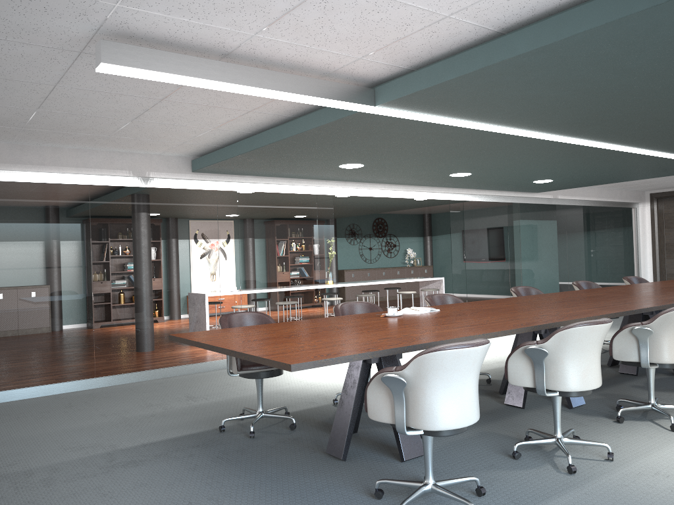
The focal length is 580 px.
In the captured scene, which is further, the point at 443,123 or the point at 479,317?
the point at 443,123

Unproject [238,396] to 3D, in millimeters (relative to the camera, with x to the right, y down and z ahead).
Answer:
(-814, 1196, 4831)

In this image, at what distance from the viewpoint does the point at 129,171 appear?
218 inches

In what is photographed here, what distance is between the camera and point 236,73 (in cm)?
300

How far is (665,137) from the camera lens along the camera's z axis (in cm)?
490

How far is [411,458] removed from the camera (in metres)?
3.17

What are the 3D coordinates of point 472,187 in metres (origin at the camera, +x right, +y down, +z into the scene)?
(1.90, -0.91, 8.15)

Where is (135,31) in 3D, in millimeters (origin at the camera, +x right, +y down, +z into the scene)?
(-922, -1012, 2676)

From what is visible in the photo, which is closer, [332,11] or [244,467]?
[332,11]

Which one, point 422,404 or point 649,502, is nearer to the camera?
point 422,404

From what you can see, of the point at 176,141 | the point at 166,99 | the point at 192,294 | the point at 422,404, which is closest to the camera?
the point at 422,404

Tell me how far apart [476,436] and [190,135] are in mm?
3243

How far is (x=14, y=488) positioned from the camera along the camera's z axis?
299 centimetres

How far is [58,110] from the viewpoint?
398cm

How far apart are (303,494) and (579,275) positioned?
27.9 feet

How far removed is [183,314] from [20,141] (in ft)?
7.10

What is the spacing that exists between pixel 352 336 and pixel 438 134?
2026mm

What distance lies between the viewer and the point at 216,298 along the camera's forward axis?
20.0ft

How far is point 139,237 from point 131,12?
346 centimetres

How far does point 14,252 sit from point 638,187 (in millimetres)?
9848

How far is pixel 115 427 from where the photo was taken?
13.3 ft

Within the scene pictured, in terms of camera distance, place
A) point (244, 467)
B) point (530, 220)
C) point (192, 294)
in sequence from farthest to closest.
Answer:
point (530, 220), point (192, 294), point (244, 467)

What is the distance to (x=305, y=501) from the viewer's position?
2.71m
